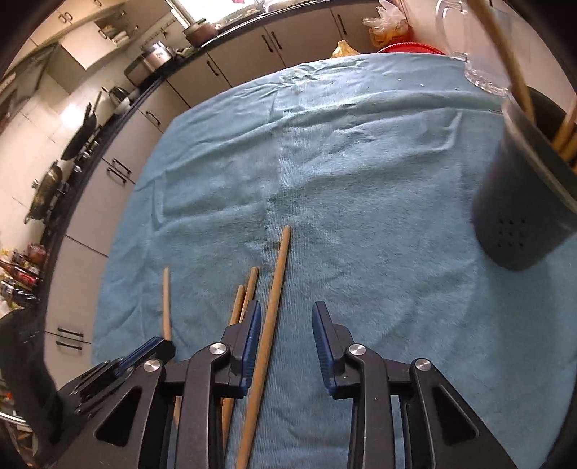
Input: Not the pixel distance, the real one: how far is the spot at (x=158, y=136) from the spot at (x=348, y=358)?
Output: 1375 mm
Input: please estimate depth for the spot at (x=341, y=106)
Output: 206 mm
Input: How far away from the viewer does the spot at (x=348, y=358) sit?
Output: 70 mm
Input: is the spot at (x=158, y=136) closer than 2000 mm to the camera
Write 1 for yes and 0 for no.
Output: 1
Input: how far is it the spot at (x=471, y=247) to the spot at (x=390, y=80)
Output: 242 mm
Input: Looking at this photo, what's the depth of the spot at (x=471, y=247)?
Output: 113 mm
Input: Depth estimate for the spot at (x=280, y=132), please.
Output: 226 mm
